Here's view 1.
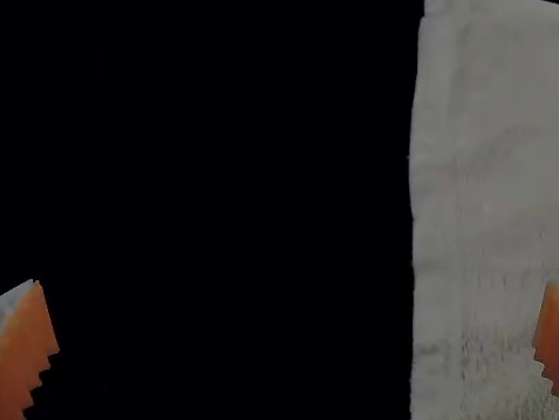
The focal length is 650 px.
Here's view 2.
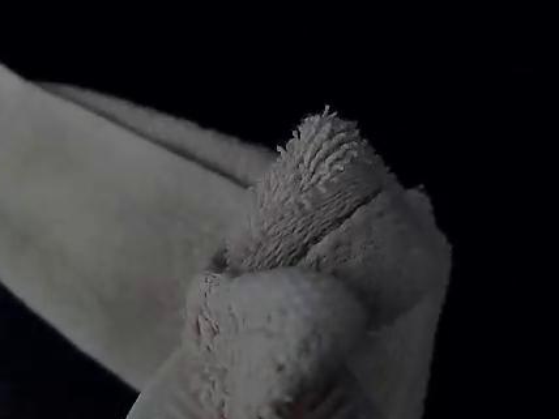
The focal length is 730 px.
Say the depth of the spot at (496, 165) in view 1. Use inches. 10.2 inches
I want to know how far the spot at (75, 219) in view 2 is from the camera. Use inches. 11.2 inches
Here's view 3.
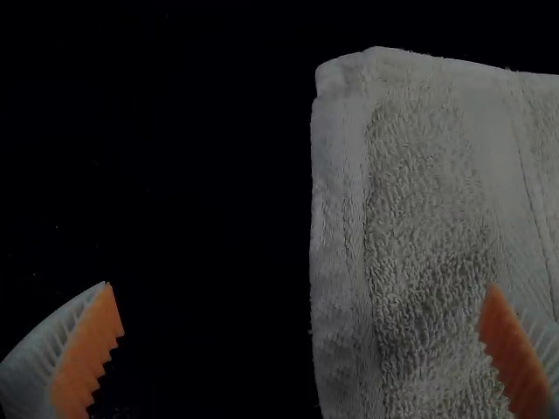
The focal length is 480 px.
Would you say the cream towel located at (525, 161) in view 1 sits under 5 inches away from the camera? nope
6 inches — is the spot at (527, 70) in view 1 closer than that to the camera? nope
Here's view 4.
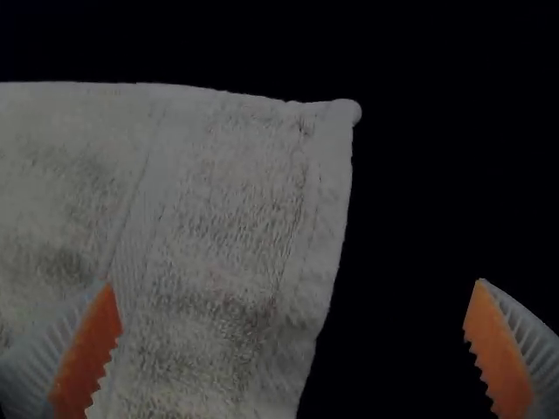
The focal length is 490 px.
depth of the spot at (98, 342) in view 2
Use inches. 10.7 inches
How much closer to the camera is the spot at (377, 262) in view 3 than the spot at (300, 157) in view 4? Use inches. 1.2 inches
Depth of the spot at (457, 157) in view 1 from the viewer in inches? 10.4 inches
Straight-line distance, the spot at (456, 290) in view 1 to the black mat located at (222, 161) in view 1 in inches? 4.5 inches
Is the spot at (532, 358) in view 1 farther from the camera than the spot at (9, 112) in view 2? nope
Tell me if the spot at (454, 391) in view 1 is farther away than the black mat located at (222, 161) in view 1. nope
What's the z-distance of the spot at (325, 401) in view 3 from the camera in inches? 5.2 inches
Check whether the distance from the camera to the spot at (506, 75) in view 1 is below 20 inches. yep
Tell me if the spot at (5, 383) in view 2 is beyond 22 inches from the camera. nope
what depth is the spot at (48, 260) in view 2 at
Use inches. 11.4 inches
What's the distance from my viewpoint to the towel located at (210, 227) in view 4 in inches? 6.9 inches
